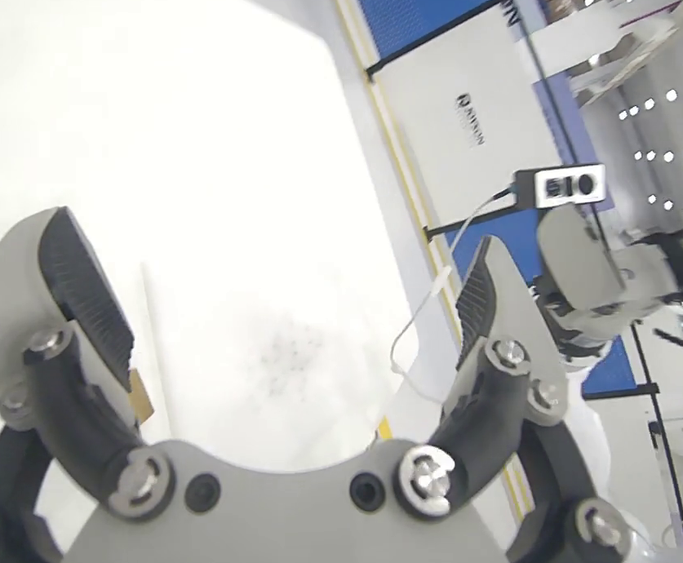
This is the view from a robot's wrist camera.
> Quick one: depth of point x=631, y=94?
Around 184.2 inches.
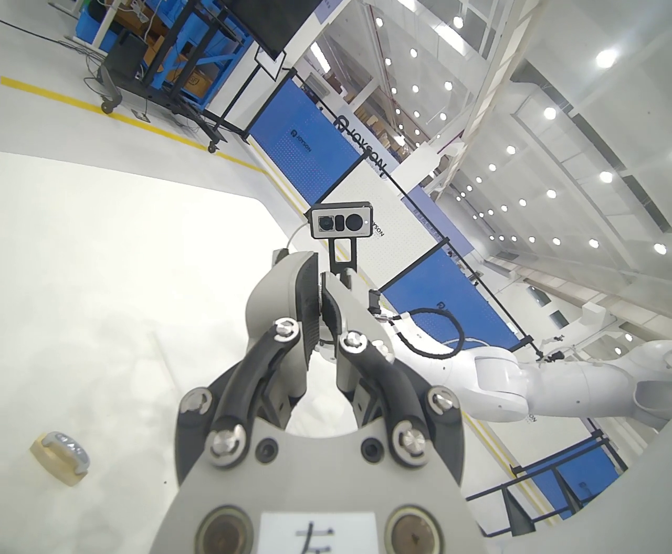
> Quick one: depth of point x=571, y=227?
Around 170.1 inches.
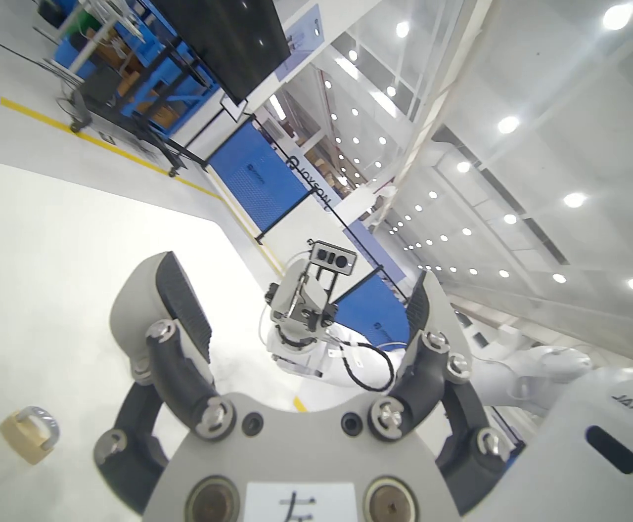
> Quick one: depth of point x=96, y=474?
Around 8.0 inches.
